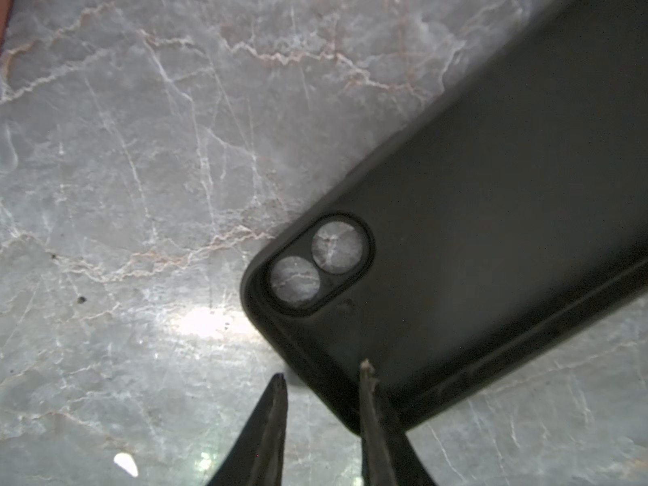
### So how far away from us is the point at [525, 22] in this picture?
7.1 cm

### Estimate how far the point at [491, 20] lies from the point at [182, 338] in the physical scene.
13.5 cm

### Depth to the point at [50, 462], please.
12.3 cm

